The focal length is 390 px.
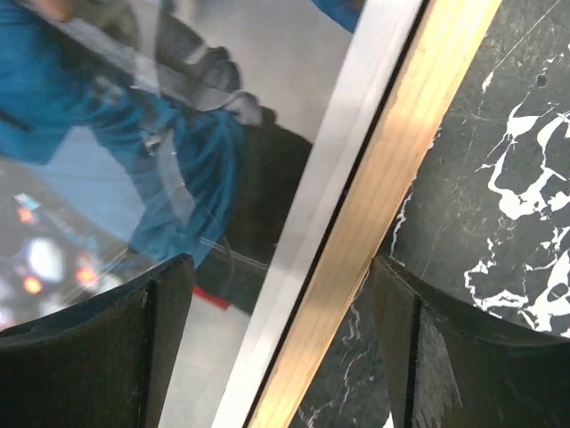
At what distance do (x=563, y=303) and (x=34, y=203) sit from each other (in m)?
0.237

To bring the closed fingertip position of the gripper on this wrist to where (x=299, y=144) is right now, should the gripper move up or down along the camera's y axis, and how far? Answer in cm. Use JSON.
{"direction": "up", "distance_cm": 4.5}

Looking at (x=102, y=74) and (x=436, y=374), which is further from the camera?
(x=102, y=74)

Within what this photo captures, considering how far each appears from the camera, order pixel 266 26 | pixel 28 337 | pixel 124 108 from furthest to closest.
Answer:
1. pixel 124 108
2. pixel 266 26
3. pixel 28 337

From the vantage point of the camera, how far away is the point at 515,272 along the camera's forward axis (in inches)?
6.06

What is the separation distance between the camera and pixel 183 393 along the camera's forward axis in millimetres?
217

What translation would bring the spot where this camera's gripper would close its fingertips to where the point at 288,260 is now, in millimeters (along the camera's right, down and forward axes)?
(4, 1, 19)

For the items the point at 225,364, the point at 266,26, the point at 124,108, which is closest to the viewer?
the point at 266,26

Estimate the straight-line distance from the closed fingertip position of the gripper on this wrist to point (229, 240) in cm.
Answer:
3.0

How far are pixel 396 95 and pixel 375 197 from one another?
3.8 cm

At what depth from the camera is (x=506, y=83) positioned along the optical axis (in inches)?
4.95

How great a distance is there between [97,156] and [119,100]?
0.027 meters

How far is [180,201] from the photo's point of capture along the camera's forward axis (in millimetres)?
165

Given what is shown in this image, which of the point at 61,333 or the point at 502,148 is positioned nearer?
the point at 61,333

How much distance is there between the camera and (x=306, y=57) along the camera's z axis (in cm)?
13.2

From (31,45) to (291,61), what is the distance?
3.92 inches

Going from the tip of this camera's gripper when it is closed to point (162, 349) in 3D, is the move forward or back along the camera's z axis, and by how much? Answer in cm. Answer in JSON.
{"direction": "back", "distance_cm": 3.5}

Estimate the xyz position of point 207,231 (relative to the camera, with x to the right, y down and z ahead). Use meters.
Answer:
(-0.033, 0.008, 0.169)

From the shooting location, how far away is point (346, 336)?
18.3 centimetres

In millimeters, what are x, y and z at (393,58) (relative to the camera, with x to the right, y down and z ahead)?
(36, -51, 126)

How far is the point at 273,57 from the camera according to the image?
134 mm

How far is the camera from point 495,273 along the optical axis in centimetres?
15.5

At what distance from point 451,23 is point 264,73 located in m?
0.063

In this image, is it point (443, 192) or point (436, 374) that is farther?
point (443, 192)

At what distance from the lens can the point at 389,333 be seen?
117mm

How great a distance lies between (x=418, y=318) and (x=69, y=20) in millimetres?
153

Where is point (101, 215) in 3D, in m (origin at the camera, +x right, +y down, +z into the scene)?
(-0.082, 0.001, 0.176)
